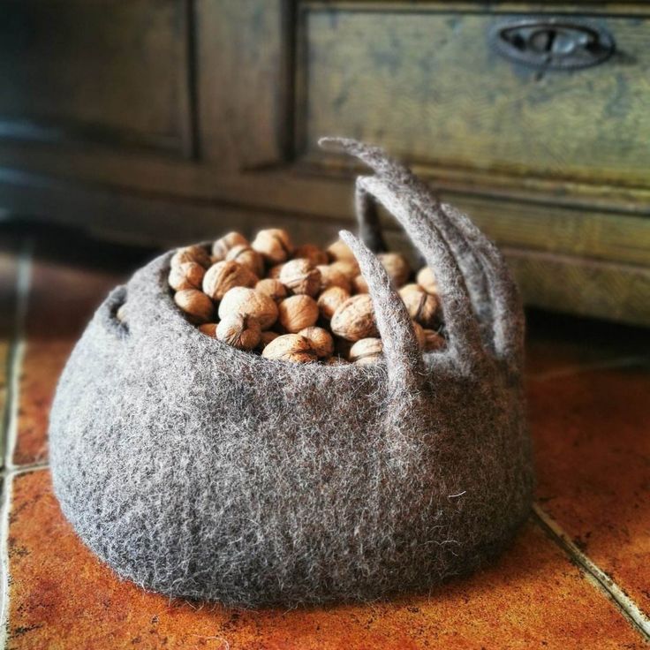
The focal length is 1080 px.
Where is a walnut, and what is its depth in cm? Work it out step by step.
Pixel: (249, 306)
Edge pixels: (222, 298), (276, 313)
Size in the image = √((276 - 222)² + (313 - 298)²) = 56 px
Physical size ≈ 3.6 cm
Distance = focal length × physical size / size in the image = 1080 × 3.6 / 56 = 69.4 cm
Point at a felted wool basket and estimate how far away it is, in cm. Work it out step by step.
Pixel: (304, 433)
Edge pixels: (60, 496), (519, 380)
Size in the image = √((519 - 60)² + (496 - 380)²) = 473 px
Physical size ≈ 28.6 cm
Distance = focal length × physical size / size in the image = 1080 × 28.6 / 473 = 65.3 cm
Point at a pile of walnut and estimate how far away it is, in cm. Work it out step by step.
Pixel: (296, 298)
Edge pixels: (169, 279), (439, 319)
Size in the image = √((439 - 169)² + (319 - 279)²) = 273 px
Physical size ≈ 18.6 cm
Distance = focal length × physical size / size in the image = 1080 × 18.6 / 273 = 73.6 cm
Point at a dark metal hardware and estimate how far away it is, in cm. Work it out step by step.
Pixel: (552, 42)
Edge pixels: (490, 38), (614, 47)
Size in the image = √((614 - 490)² + (47 - 38)²) = 124 px
Physical size ≈ 10.6 cm
Distance = focal length × physical size / size in the image = 1080 × 10.6 / 124 = 92.3 cm
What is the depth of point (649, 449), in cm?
87.1
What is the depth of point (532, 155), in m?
0.973
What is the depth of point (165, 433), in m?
0.649
